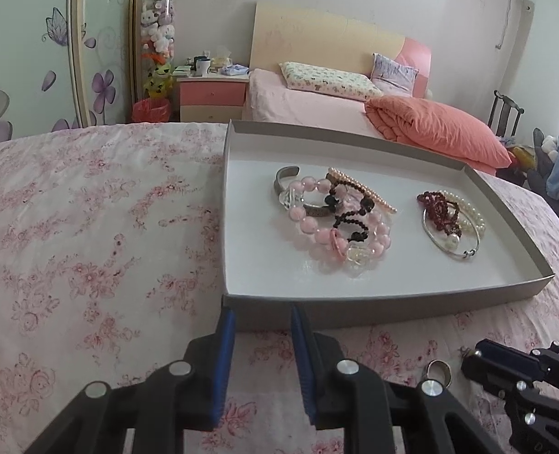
farther one between the point at 388,50 and the point at 263,227: The point at 388,50
farther one between the point at 75,338 and the point at 427,340: The point at 427,340
farther one between the point at 126,40 and the point at 79,253: The point at 126,40
